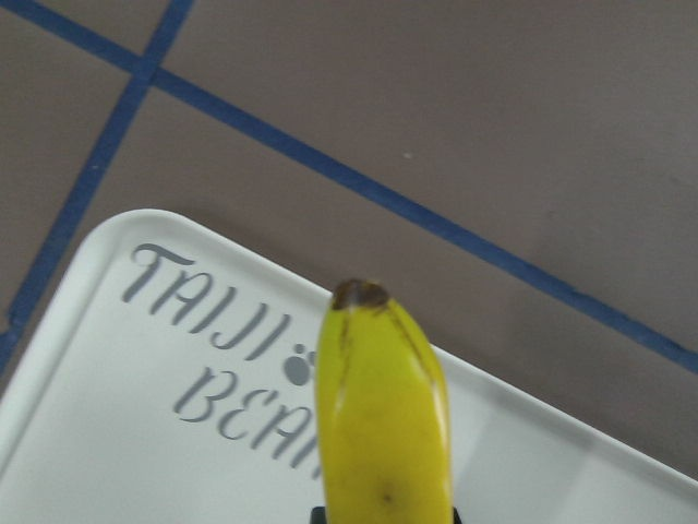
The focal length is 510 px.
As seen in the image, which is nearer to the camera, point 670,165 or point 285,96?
point 285,96

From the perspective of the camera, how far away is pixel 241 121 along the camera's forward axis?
24.4 cm

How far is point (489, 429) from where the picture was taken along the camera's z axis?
0.830 ft

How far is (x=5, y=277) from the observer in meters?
0.232

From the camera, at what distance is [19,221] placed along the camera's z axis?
0.233 meters

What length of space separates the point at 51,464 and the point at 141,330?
7.2 centimetres

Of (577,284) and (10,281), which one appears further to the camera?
(577,284)

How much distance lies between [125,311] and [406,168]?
150 mm

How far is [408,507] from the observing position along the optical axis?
133mm

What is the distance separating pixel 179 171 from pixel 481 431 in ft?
0.637

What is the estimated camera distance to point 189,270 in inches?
9.39

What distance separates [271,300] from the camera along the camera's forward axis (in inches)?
9.56

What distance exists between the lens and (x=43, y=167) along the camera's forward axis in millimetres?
235

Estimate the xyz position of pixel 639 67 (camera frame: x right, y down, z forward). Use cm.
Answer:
(15.2, -10.4, 26.5)

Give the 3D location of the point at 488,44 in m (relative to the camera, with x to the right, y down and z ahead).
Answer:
(0.070, -0.112, 0.257)

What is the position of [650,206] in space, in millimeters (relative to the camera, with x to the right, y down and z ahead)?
(158, -30, 265)

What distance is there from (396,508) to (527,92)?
0.695 ft

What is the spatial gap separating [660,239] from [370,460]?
0.705 feet

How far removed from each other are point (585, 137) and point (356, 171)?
0.396ft

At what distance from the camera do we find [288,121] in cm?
24.6

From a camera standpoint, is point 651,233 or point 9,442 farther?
point 651,233
